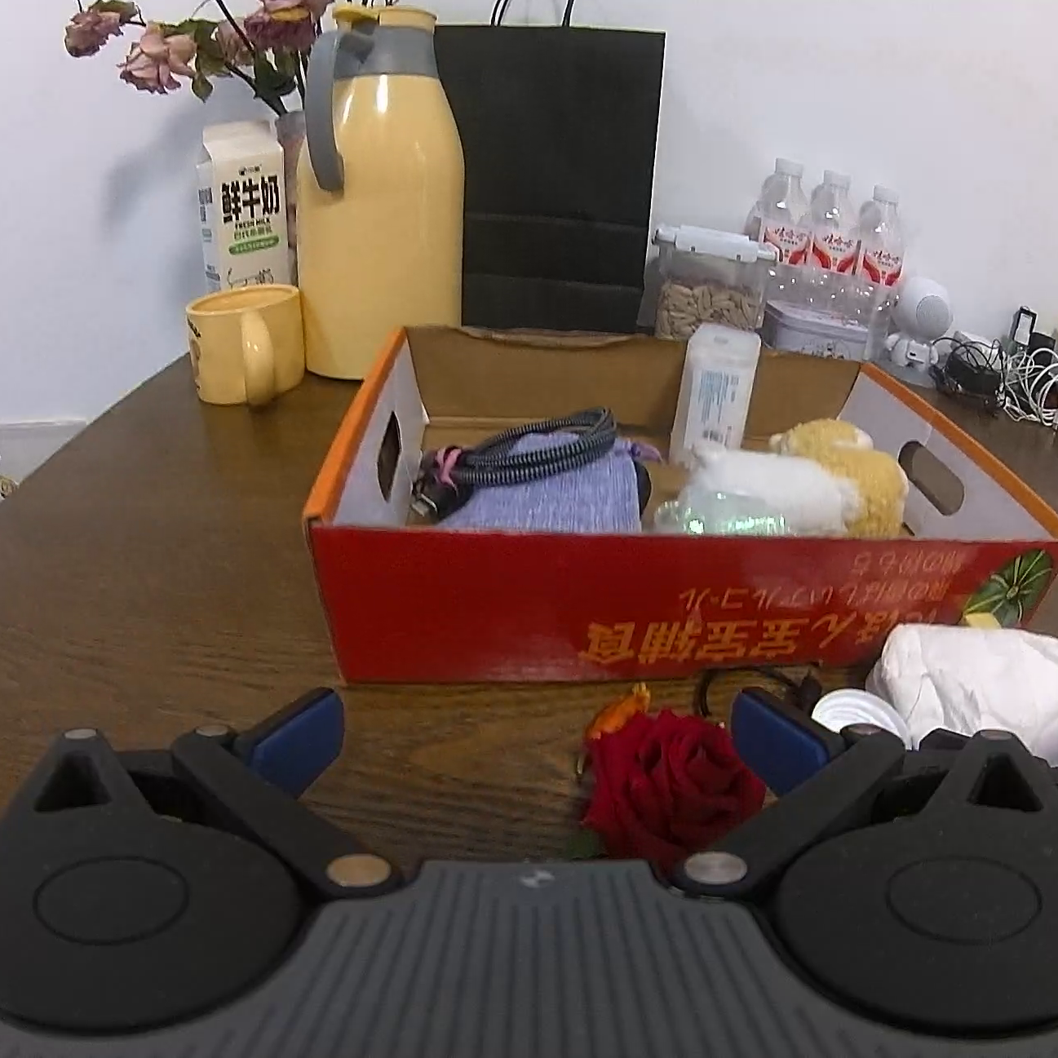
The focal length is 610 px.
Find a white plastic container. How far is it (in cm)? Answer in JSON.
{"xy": [722, 356], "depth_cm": 31.9}
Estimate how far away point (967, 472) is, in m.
0.283
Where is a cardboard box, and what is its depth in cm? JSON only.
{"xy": [418, 603], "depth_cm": 19.0}
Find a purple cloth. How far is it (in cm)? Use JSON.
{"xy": [590, 500], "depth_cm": 26.3}
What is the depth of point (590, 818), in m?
0.153
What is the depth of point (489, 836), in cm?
17.0
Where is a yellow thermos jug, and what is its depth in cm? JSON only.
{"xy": [382, 172], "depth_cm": 37.5}
